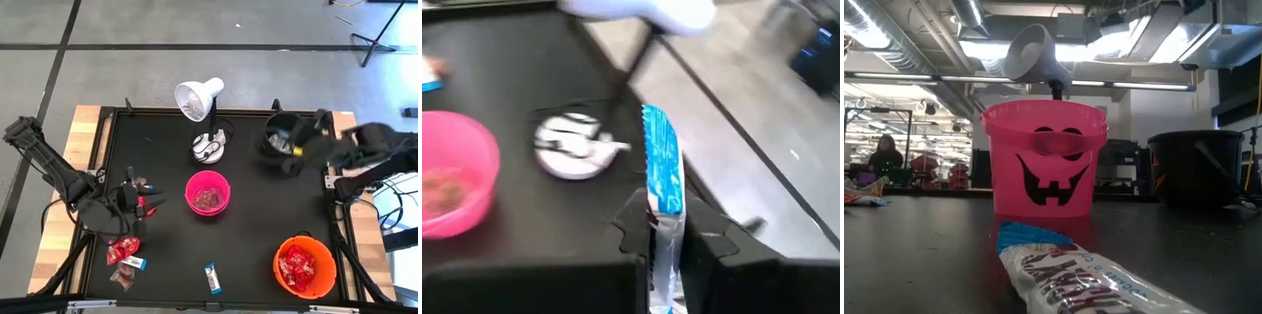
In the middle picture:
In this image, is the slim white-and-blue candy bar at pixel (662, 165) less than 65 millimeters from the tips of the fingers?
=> yes
